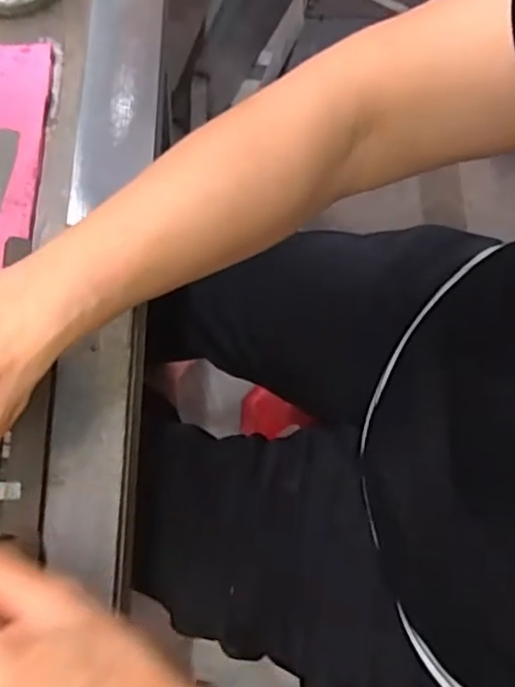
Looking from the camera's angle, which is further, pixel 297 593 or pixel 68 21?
pixel 297 593

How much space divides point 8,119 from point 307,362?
1.093 feet

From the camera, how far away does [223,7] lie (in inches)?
35.22

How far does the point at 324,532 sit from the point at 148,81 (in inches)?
13.30

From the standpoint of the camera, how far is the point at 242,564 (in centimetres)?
47.4

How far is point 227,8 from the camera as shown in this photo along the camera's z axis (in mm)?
897

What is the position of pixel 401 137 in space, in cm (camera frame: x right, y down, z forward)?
(6.8, -10.0, 31.1)

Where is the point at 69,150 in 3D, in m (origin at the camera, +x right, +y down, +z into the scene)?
(-0.118, -0.120, 0.377)

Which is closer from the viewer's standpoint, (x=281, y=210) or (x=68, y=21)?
(x=281, y=210)

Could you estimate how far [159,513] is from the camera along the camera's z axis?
0.466m

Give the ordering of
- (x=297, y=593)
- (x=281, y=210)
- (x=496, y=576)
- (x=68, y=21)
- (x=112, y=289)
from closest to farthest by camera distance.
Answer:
(x=112, y=289)
(x=281, y=210)
(x=496, y=576)
(x=68, y=21)
(x=297, y=593)

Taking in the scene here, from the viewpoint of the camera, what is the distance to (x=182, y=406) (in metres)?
1.086

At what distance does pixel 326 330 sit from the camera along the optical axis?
1.932 feet

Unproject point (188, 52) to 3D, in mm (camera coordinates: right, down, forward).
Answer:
(-127, -525, 1102)

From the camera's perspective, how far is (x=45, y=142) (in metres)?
0.378

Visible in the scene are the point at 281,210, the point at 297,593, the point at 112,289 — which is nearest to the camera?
the point at 112,289

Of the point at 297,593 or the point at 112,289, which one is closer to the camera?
the point at 112,289

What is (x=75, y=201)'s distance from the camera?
36.8cm

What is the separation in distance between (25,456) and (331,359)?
1.083 ft

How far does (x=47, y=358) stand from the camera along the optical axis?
10.49 inches

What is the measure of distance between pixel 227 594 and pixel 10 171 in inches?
12.95

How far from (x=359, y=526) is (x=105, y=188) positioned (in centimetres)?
29.9

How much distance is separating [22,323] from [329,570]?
312 mm
